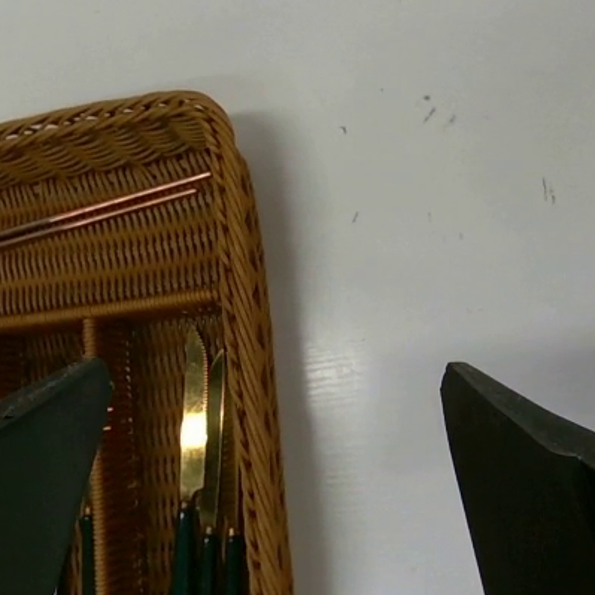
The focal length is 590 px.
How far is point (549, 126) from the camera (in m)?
0.352
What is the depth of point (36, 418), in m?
0.109
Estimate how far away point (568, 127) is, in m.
0.349
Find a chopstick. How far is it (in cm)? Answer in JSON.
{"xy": [81, 216], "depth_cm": 41.4}
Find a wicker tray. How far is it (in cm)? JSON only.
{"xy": [114, 288], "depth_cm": 40.5}
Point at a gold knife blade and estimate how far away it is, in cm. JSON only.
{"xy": [197, 363], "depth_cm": 38.1}
